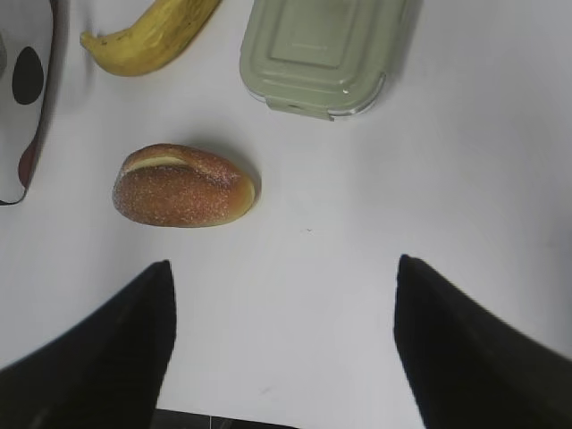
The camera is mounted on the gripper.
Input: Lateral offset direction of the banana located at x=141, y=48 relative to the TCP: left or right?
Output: My answer: left.
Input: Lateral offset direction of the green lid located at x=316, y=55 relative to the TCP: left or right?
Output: My answer: right.
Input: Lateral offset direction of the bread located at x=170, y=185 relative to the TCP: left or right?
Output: My answer: left.
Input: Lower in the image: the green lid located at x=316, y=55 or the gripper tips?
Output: In the image, the gripper tips appear lower than the green lid located at x=316, y=55.
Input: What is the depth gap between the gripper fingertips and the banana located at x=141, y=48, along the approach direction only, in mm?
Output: Still 288 millimeters.
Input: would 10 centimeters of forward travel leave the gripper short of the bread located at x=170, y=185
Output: Yes.
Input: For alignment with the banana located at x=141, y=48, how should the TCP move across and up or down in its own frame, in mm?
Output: It's 112 millimeters left and 35 millimeters up.
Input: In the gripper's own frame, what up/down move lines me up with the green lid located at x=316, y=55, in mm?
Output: The gripper should go 40 millimeters up.
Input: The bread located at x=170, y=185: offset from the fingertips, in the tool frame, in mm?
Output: You'd move 77 millimeters left, 46 millimeters down and 187 millimeters forward.
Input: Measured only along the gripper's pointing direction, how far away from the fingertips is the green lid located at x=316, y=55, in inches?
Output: Around 7.5 inches forward.
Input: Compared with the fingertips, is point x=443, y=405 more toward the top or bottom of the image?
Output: Point x=443, y=405 is closer to the bottom edge than the fingertips.
